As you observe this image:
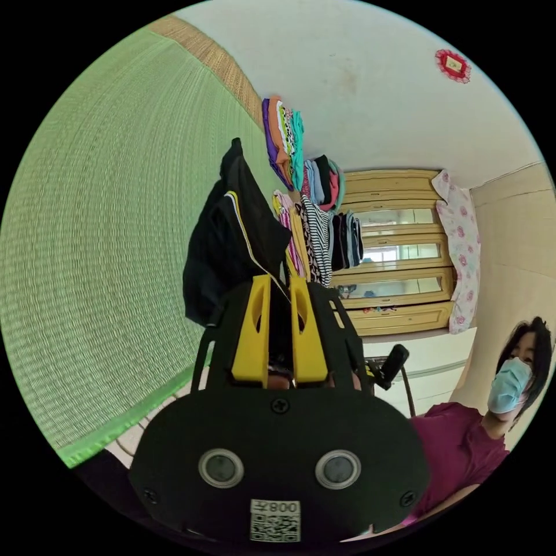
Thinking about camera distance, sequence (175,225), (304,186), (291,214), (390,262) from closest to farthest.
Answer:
1. (175,225)
2. (291,214)
3. (304,186)
4. (390,262)

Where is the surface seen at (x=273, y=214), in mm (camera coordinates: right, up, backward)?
(-28, 332, -746)

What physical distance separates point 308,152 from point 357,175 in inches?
29.16

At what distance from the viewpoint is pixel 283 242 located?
0.73 metres

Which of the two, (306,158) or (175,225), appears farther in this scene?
(306,158)

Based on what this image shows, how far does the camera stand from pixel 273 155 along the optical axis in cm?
72.5

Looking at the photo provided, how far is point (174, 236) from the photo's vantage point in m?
0.25

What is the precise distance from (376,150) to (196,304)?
2092mm

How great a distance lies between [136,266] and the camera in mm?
181

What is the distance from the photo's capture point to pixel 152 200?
198 millimetres

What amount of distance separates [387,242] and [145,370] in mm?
2272

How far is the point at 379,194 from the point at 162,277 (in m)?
2.26

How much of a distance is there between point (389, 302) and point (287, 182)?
1830 mm

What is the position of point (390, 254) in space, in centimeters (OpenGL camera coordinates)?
(138.2, 35.2, -173.7)

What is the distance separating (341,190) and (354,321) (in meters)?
1.60

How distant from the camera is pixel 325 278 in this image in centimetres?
84.2

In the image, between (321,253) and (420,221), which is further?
(420,221)

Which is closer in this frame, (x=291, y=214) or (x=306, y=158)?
(x=291, y=214)

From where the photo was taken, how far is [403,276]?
1.70m

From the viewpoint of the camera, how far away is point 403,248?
65.12 inches

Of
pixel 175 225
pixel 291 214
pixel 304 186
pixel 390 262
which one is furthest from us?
pixel 390 262

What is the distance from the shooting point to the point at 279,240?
2.359ft

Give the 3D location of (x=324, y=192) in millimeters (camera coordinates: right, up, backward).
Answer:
(433, 855, -1375)
